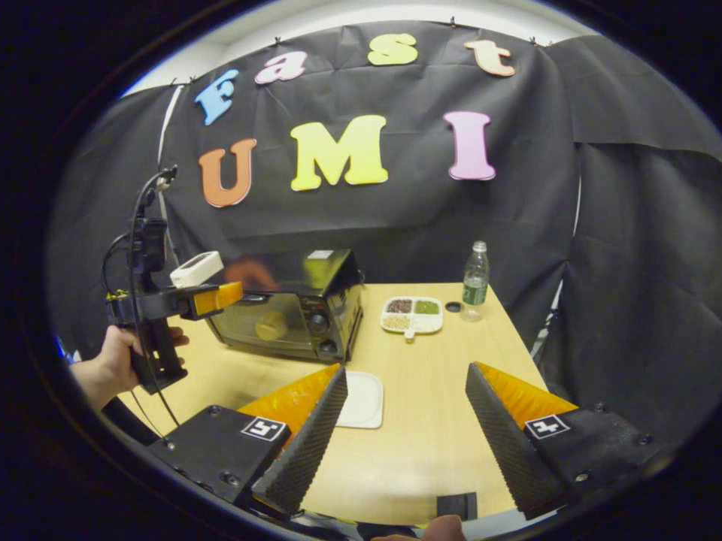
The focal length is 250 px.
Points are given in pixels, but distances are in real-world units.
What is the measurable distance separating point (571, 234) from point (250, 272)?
1057mm

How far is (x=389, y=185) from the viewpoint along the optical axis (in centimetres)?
78.2

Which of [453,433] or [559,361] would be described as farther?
[559,361]

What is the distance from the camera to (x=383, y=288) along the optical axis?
762 millimetres

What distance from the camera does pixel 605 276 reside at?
46.0cm

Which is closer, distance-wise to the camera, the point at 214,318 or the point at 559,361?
the point at 214,318

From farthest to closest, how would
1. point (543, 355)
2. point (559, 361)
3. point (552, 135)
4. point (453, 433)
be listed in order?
point (543, 355) > point (559, 361) > point (552, 135) > point (453, 433)

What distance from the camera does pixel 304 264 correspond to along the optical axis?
20.72 inches

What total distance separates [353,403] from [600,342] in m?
0.800

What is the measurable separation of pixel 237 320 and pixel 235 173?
27.47 inches

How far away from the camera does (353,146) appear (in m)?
0.751

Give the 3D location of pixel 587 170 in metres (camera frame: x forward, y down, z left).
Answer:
(0.483, -0.423, -0.763)

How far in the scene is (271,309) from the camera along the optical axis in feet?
1.459

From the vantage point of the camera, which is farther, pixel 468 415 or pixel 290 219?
pixel 290 219

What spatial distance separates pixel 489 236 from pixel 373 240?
422 millimetres

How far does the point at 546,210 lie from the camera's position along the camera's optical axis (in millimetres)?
642

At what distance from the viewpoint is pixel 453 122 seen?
2.059ft

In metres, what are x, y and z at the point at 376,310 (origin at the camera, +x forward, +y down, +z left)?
(0.653, 0.125, -0.041)

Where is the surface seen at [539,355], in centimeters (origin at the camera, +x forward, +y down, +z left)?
(86.7, 48.2, -85.5)

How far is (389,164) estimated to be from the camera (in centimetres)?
75.4

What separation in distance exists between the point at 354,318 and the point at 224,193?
818 mm

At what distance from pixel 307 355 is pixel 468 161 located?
0.808 m

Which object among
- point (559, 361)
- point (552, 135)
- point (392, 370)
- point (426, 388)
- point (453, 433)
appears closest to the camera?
point (453, 433)
